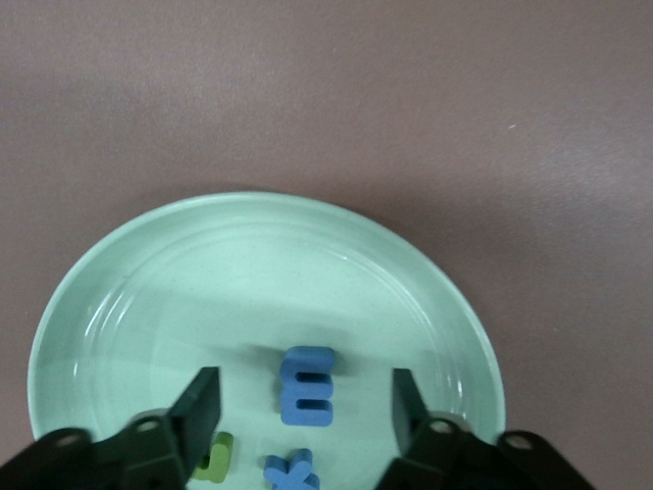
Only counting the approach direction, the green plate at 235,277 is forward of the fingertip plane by 0.015 metres.
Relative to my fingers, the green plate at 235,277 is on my left.
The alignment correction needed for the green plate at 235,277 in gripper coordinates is 0.031 metres left and 0.049 metres up.
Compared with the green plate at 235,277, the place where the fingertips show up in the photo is lower.
